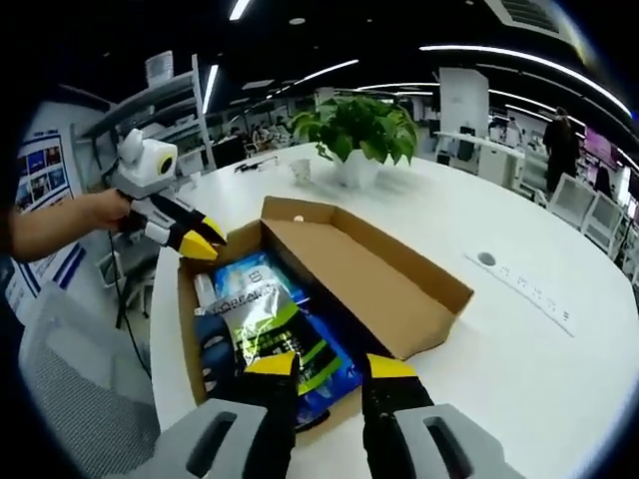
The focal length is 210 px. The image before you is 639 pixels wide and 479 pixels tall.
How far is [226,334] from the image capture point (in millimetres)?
183

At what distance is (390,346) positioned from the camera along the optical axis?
145 mm

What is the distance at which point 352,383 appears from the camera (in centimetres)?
15.8

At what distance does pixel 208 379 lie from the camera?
5.59 inches

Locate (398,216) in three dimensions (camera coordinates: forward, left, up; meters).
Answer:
(0.473, -0.165, 0.095)

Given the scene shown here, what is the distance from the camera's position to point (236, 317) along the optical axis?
0.205 m

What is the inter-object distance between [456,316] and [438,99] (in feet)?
19.961

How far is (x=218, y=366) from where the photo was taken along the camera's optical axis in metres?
0.152

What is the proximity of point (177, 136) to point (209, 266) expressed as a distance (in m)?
2.294

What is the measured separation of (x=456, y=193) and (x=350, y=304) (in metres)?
0.607

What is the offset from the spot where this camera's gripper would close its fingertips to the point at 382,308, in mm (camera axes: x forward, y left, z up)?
(68, -41, 5)

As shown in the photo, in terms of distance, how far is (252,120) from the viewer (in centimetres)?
485.0

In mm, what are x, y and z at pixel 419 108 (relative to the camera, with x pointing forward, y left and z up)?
(4277, -2452, 4008)

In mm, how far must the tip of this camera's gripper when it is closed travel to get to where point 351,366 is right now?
64

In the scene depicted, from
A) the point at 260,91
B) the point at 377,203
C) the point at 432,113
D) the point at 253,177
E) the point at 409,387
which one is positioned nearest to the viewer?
the point at 409,387

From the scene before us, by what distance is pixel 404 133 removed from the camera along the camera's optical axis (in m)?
0.482

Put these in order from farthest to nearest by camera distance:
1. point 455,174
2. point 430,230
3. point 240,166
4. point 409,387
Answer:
point 240,166
point 455,174
point 430,230
point 409,387

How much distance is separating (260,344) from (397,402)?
0.490 feet

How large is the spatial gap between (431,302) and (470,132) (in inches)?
209.77

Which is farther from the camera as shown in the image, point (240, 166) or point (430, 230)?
point (240, 166)

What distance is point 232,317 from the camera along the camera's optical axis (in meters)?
0.204

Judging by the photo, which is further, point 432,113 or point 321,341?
point 432,113

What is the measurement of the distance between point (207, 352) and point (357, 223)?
30.4cm

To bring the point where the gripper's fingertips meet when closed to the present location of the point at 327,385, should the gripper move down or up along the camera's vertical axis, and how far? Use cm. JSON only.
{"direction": "down", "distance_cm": 5.2}

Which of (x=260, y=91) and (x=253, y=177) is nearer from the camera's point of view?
(x=253, y=177)

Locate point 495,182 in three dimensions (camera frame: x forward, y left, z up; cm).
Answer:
(205.0, -223.7, 100.0)

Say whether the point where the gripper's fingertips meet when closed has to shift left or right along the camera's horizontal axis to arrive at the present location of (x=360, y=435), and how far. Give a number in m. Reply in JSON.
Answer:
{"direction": "right", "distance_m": 0.020}
